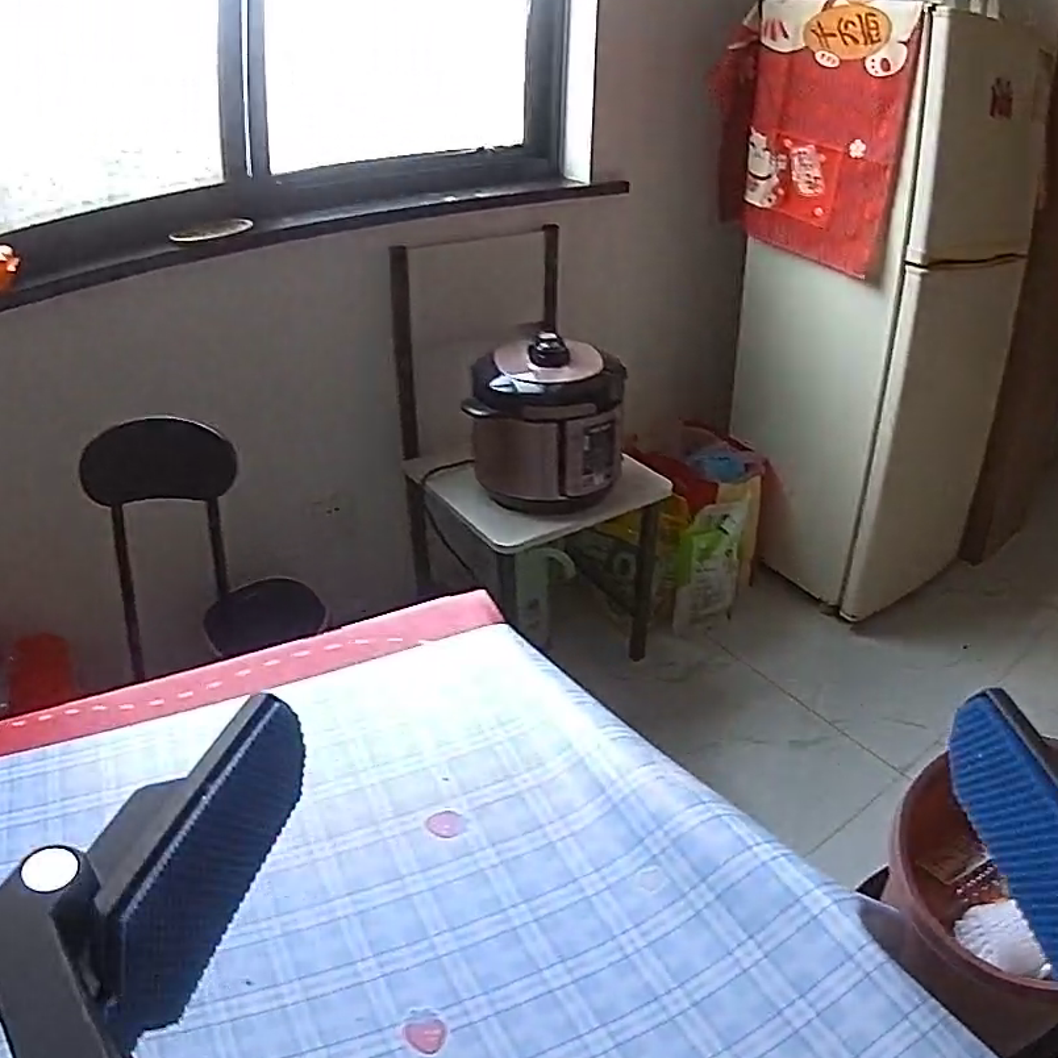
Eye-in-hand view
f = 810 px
**Question:** Suppose the image were accidentally flipped left-to-right. On which side of centre would the brown round trash bin at (1006, 1007) then be, left or right?
**Answer:** left

**Question:** After exchanging the two side halves of this picture, would the right half contain the fridge at (866, 390)?
**Answer:** no

**Question:** If the image were mirrored left to right before planning, on which side, left or right, would the brown round trash bin at (1006, 1007) appear?
**Answer:** left

